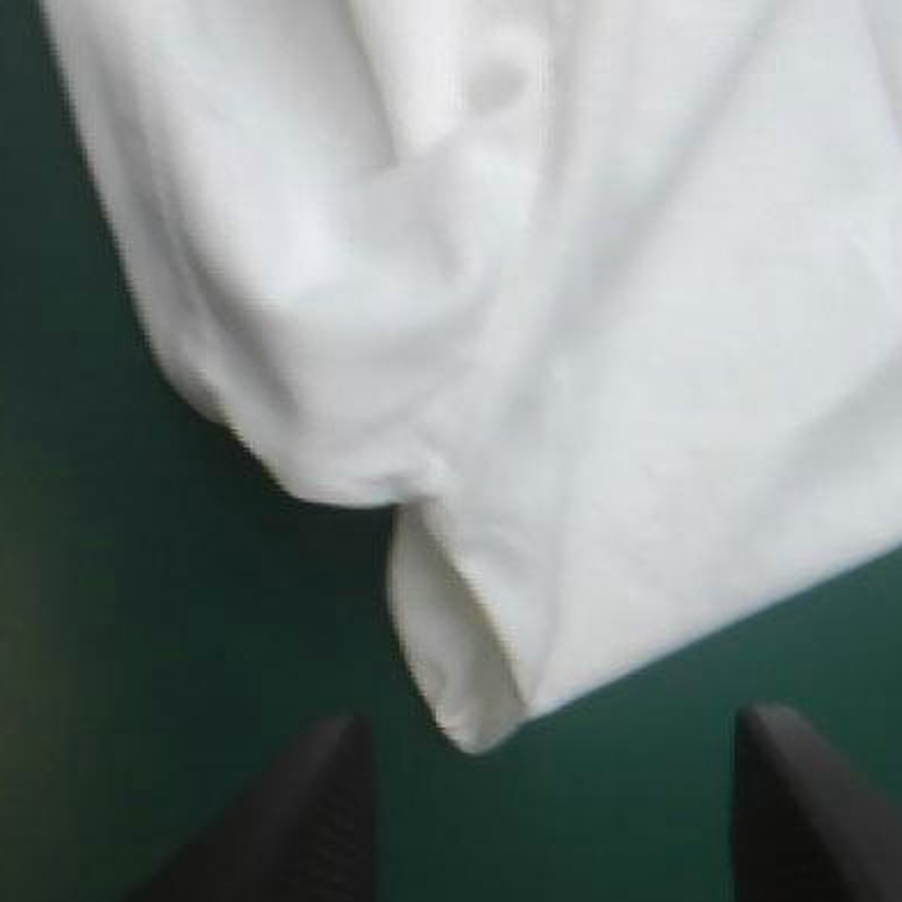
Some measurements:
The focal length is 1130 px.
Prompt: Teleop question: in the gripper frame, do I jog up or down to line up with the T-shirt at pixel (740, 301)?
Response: The gripper should go up.

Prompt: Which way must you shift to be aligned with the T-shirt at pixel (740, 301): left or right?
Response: I'm going with right.

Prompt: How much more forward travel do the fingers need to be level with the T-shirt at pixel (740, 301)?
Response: 12.2 centimeters ahead.

